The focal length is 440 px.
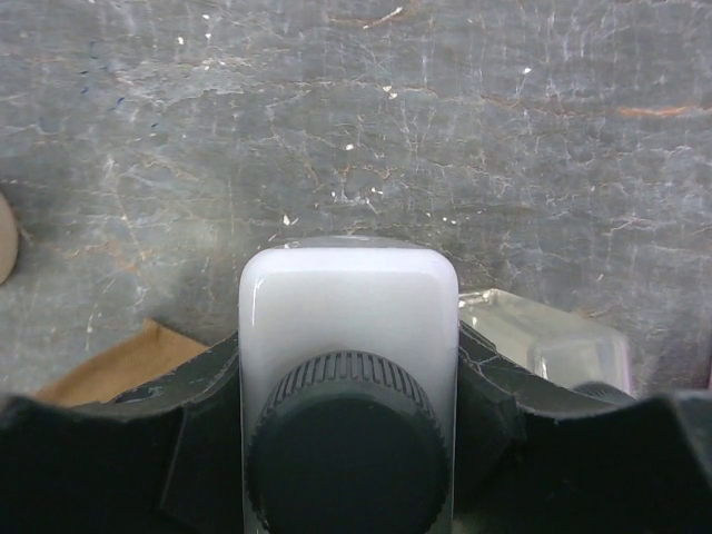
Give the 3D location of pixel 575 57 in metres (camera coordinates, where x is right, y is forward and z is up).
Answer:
(0.172, 0.337, 0.165)

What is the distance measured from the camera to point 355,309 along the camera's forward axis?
0.09 meters

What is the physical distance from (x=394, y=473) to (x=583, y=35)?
0.38 meters

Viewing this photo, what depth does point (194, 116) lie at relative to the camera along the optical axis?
333 millimetres

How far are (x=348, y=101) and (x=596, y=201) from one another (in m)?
0.21

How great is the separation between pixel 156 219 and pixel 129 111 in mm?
85

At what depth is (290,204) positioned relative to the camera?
340mm

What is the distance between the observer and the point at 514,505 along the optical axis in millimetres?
66

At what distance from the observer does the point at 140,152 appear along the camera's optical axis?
1.096 feet

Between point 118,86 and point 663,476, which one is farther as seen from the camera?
point 118,86

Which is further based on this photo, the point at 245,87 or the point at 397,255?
the point at 245,87

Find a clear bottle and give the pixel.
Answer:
[556, 335]

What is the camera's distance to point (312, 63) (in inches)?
13.08

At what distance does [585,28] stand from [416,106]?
0.15m

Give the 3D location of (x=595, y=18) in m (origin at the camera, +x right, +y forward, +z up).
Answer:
(0.187, 0.335, 0.195)

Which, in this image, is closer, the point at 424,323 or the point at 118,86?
the point at 424,323

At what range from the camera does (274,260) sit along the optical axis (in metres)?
0.09

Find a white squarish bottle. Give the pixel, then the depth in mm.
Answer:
[347,302], 86 mm

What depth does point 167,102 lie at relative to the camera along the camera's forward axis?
13.06 inches
